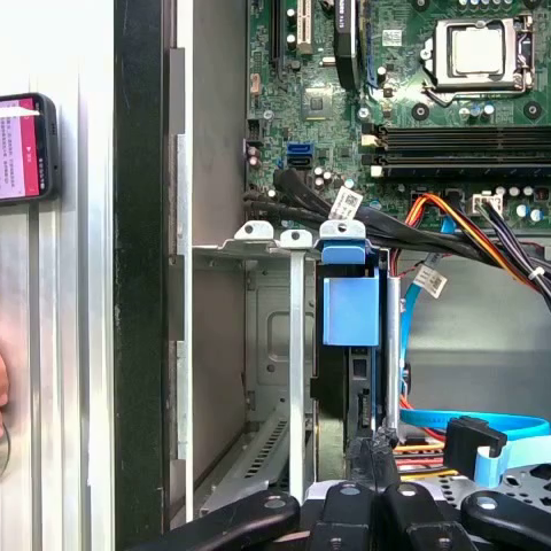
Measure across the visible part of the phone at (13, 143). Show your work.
True size ≈ 7.9 cm
Endpoints: (10, 96), (18, 202)
Size in pixels = √((18 − 10)² + (202 − 96)²) = 106 px
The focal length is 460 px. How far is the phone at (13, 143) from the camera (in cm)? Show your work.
Depth = focal length × true size / size in pixels = 460 × 7.9 / 106 = 34.3 cm
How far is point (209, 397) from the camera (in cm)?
24.6
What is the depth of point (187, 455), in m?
0.168
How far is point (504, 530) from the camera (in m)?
0.102
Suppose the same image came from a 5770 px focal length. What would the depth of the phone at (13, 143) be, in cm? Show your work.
Depth = focal length × true size / size in pixels = 5770 × 7.9 / 106 = 430.0 cm
